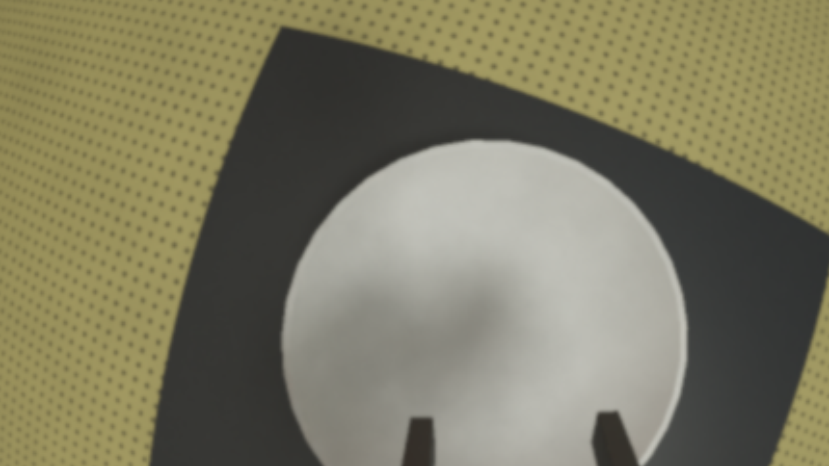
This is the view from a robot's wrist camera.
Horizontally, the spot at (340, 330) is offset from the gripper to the left.
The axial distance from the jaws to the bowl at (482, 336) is 108 millimetres.
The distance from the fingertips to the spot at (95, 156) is 271 millimetres.
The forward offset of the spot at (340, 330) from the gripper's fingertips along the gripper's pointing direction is 98 millimetres.
